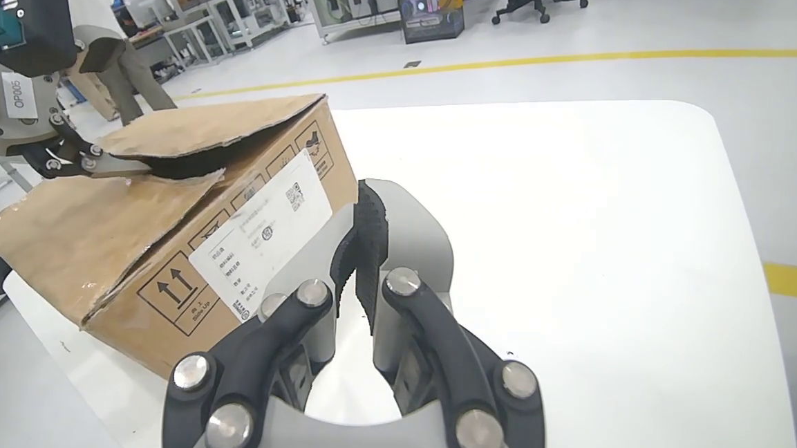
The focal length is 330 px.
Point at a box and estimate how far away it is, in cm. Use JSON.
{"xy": [108, 249], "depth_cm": 21.3}
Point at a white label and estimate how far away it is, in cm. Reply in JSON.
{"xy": [256, 242], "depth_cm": 26.1}
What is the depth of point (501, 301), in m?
0.280
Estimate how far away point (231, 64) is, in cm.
409.6
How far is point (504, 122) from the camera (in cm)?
47.7
